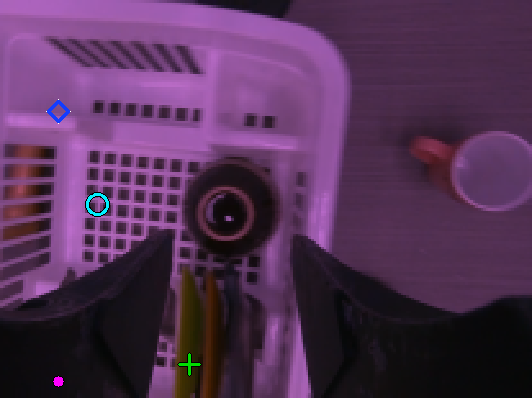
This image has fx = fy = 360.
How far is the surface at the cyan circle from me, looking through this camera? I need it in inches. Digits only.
16.1
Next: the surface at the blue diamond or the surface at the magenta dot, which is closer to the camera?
surface at the magenta dot
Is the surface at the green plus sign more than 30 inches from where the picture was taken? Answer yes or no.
No.
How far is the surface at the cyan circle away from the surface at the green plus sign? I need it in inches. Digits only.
9.0
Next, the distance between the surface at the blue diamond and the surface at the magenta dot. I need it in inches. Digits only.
15.6
